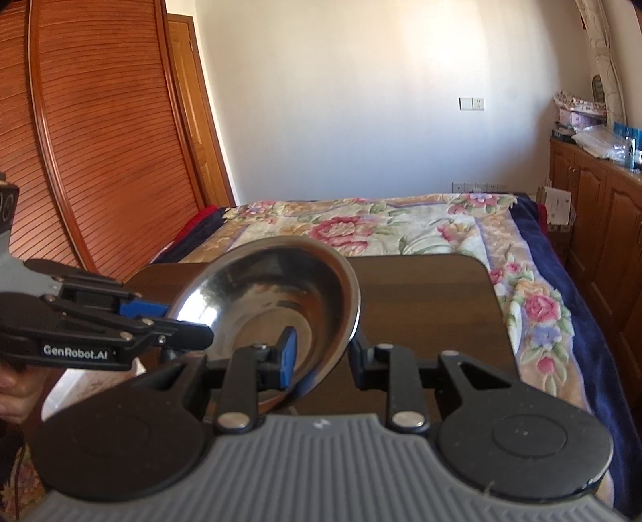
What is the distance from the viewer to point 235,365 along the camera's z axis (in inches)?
3.29

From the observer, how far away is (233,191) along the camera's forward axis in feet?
7.89

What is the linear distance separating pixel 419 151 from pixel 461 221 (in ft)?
3.21

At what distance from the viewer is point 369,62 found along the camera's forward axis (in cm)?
160.1

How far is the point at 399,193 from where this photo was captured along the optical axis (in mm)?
2026

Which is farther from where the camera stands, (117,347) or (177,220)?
(177,220)

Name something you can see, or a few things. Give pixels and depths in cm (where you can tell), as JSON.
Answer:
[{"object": "slatted wardrobe door", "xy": [80, 140]}, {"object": "floral blanket", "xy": [401, 225], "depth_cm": 113.1}, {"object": "dark wooden table", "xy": [433, 305], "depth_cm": 32.4}]

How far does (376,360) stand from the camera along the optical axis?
0.316 feet

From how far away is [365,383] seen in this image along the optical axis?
0.10 m

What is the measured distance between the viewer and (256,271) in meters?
0.19

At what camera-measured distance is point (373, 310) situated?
338 mm

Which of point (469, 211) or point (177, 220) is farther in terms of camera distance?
point (177, 220)

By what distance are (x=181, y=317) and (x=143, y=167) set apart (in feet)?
3.80

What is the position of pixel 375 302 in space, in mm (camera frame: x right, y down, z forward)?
(62, 46, 350)

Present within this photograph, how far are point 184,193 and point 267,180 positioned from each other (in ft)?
3.60

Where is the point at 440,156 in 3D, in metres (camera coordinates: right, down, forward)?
(0.785, -0.721, 1.798)

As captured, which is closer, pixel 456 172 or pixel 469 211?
pixel 469 211

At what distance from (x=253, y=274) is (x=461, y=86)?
1.97m
